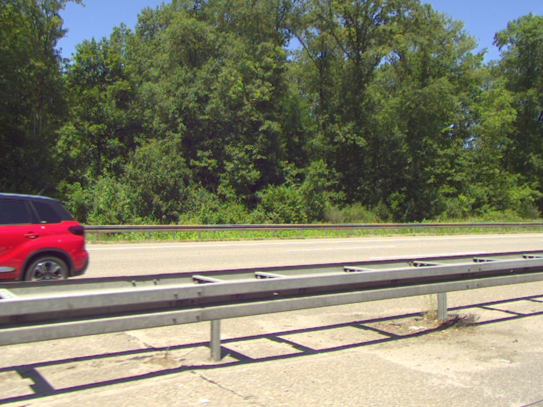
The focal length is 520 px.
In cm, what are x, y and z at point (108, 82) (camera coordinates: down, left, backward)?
(-1150, 1605, -4933)

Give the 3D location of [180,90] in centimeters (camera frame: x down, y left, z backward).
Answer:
(-1014, 851, -4751)

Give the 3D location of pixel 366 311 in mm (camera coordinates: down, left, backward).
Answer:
(1405, -1240, -7340)

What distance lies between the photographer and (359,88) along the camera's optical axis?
58763mm

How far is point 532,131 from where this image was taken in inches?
3023

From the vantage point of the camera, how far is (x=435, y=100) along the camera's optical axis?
58.6 m

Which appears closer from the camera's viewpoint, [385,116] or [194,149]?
[194,149]

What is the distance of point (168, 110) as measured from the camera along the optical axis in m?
51.2

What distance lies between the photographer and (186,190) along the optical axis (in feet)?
149

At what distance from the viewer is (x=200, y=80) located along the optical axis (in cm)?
4808

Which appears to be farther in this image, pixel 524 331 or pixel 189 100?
pixel 189 100

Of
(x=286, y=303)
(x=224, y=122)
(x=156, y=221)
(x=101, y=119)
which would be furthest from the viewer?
(x=224, y=122)

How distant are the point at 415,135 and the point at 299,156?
14489 millimetres

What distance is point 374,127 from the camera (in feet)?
206

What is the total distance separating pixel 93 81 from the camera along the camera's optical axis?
5267cm

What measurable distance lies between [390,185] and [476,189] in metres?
12.8

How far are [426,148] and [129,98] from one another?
32366mm

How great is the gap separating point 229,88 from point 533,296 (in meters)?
40.8

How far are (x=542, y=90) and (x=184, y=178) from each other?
2010 inches

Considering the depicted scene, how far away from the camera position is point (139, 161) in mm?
41791

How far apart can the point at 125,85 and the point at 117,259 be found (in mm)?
45421

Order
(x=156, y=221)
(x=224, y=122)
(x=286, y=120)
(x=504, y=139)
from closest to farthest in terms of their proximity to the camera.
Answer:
1. (x=156, y=221)
2. (x=224, y=122)
3. (x=286, y=120)
4. (x=504, y=139)

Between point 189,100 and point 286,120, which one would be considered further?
point 286,120
